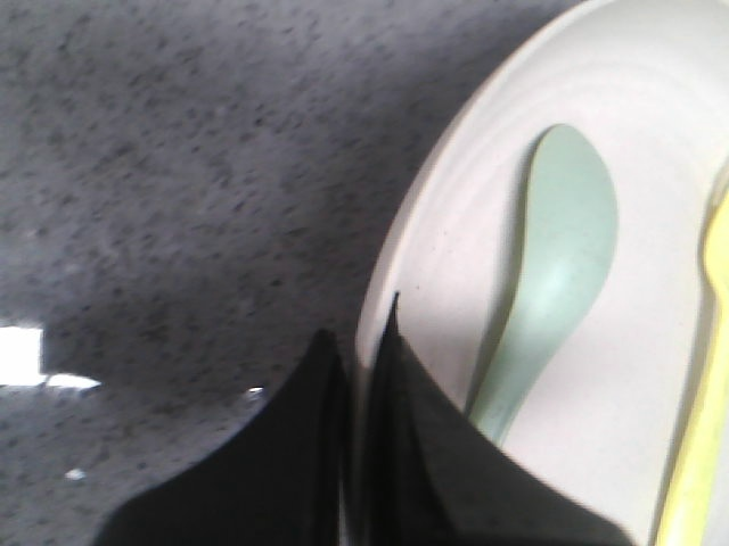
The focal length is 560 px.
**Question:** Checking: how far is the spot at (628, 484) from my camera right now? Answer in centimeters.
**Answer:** 20.3

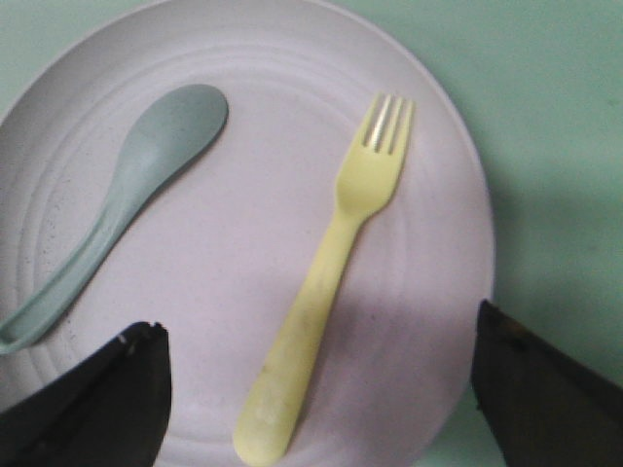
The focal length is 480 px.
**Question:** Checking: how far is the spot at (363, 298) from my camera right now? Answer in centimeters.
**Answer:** 20.2

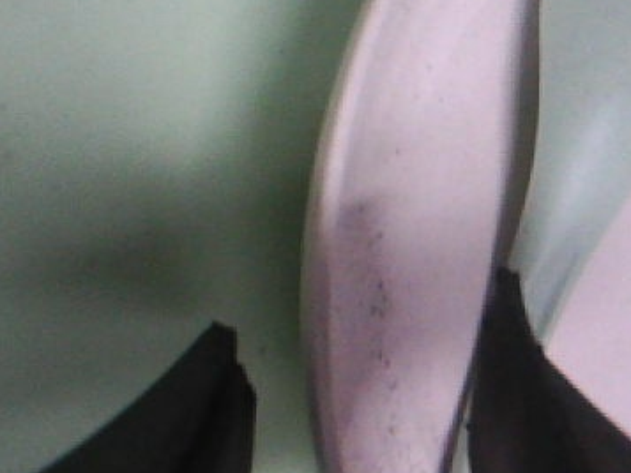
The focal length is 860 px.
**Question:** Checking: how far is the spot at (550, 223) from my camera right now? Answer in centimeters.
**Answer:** 16.3

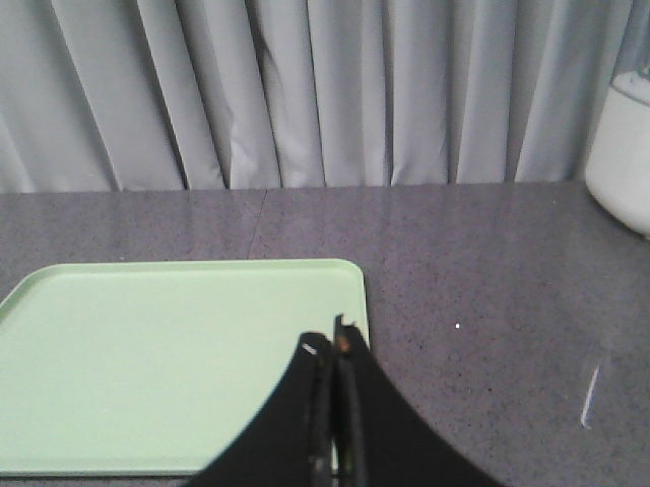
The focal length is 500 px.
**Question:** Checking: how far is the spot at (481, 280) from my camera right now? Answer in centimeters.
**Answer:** 55.4

